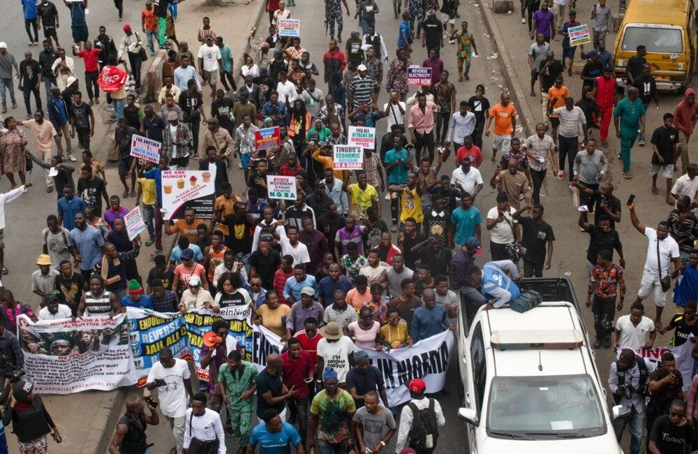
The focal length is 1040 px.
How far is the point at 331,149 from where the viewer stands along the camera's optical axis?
18.4 meters

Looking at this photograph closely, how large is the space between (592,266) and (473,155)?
3.35 metres

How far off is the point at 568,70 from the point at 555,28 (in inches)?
125

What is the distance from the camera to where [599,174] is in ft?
57.3

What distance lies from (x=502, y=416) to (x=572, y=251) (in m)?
7.14

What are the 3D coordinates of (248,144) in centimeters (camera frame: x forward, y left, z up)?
(1902, 182, 151)

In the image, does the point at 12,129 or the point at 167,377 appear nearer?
the point at 167,377

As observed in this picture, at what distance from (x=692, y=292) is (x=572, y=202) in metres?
5.34

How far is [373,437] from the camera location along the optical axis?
11.6 meters

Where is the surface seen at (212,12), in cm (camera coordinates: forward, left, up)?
(3023, 395, 621)

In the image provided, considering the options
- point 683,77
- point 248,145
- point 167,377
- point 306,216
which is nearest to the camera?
point 167,377

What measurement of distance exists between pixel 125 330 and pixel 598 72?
12.0 metres

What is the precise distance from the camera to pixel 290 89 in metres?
20.4

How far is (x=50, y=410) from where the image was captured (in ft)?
45.8

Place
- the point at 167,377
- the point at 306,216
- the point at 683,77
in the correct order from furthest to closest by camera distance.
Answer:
1. the point at 683,77
2. the point at 306,216
3. the point at 167,377

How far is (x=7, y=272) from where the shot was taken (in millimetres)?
17359

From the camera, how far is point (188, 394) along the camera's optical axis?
42.1 feet

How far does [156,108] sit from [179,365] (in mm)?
11515

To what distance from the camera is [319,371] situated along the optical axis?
12.8 metres

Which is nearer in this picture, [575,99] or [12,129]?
[12,129]

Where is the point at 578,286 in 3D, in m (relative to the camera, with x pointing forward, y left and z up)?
(16.66, -3.66, -0.94)

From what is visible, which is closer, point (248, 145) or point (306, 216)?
point (306, 216)

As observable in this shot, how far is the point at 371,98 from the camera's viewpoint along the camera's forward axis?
20.8 m
